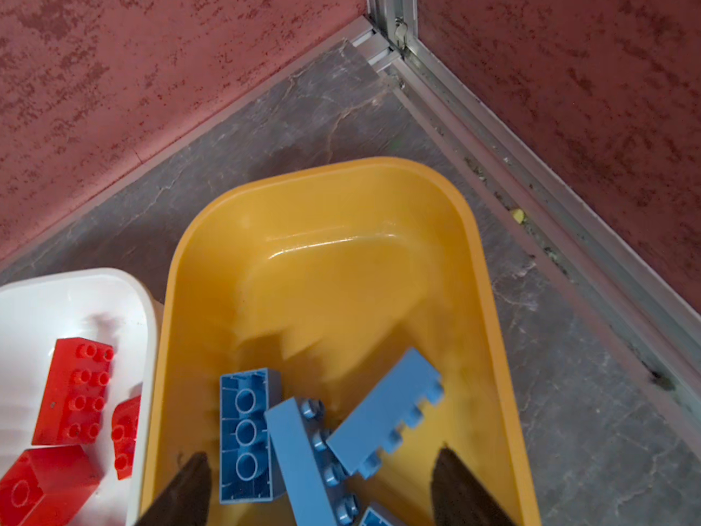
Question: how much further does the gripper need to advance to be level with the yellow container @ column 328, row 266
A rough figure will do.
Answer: 0.16 m

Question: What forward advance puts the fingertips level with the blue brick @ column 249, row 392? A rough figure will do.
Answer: 0.10 m

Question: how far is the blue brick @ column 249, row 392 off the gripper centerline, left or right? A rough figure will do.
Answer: 0.04 m to the left

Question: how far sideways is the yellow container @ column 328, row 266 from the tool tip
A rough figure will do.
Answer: 0.01 m to the right

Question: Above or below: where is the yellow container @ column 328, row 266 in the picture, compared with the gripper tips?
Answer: above

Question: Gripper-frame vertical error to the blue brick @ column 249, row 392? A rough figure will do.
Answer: 0.07 m down

